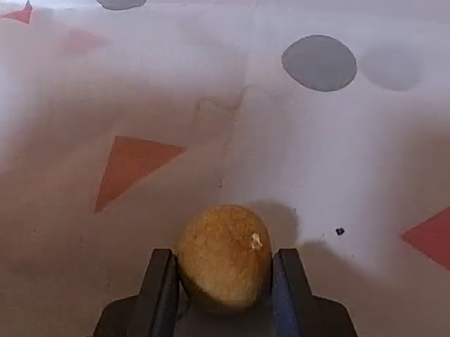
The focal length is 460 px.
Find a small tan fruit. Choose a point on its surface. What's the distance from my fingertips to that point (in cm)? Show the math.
Where the fingertips would meet: at (226, 266), depth ≈ 12.9 cm
Small tan fruit: at (224, 257), depth ≈ 11.0 cm
Ahead = object depth - fingertip depth = 11.0 - 12.9 = -1.9 cm
Right of the fingertips ≈ -0.1 cm
Down from the fingertips ≈ -0.8 cm
Total distance = √(ahead² + right² + down²) = √((-1.9)² + (-0.1)² + (-0.8)²) = 2.1 cm
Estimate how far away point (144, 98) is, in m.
0.173
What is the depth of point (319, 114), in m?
0.163
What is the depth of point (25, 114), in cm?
17.0
